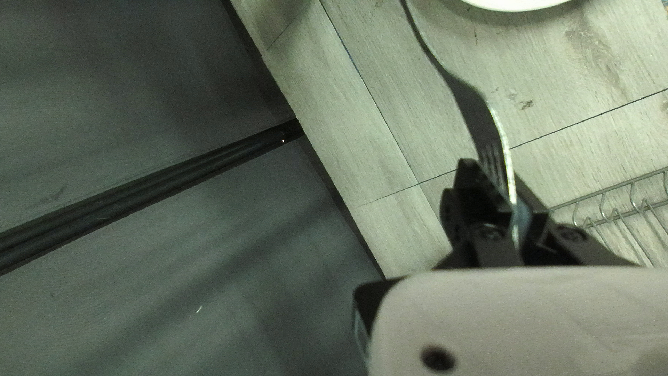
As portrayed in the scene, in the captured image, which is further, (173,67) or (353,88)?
(173,67)

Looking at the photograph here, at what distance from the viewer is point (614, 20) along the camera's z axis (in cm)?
34.2

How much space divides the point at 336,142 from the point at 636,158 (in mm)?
388

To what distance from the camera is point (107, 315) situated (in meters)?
0.464

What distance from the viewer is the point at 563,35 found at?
37.1 centimetres

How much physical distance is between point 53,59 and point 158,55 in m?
0.144

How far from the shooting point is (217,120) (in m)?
0.656

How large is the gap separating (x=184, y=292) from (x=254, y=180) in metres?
0.219

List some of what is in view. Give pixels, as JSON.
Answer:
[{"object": "fork", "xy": [468, 94]}]

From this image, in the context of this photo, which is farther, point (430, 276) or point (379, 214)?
point (379, 214)

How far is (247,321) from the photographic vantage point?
55.4 cm

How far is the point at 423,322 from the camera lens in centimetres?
7.1

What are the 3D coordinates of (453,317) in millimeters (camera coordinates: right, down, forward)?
(23, 25, 72)

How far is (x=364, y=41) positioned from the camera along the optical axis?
0.513 meters

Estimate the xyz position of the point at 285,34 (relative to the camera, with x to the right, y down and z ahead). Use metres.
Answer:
(-0.072, -0.244, 0.596)

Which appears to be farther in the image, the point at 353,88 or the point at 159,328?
the point at 353,88

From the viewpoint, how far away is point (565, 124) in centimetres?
40.1

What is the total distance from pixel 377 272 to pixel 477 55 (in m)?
0.425
